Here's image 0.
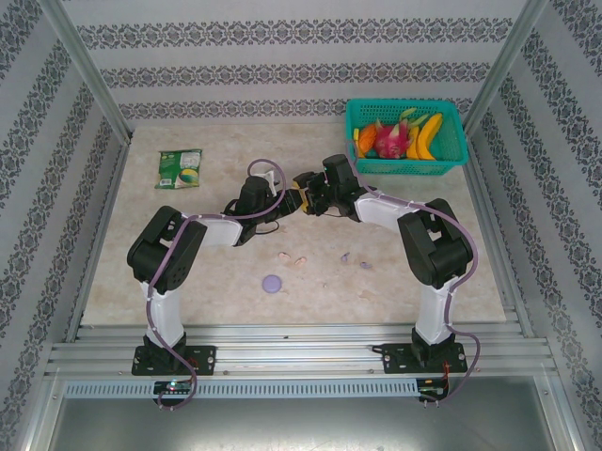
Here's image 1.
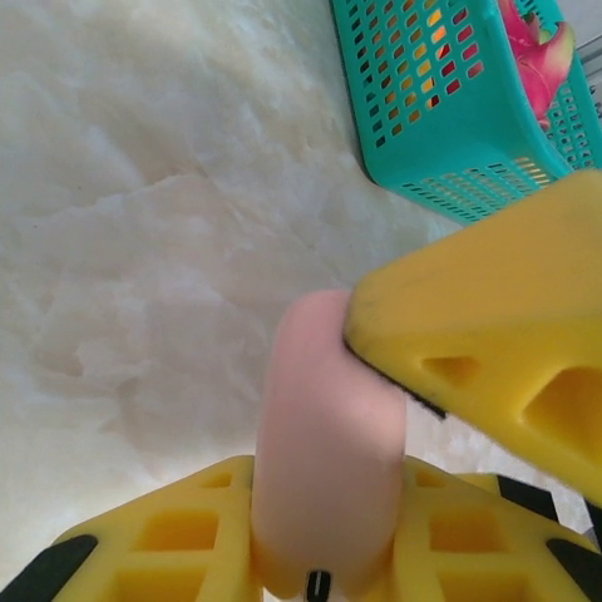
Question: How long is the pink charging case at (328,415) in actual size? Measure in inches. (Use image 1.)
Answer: 1.5 in

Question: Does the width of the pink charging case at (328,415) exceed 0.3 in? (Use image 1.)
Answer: yes

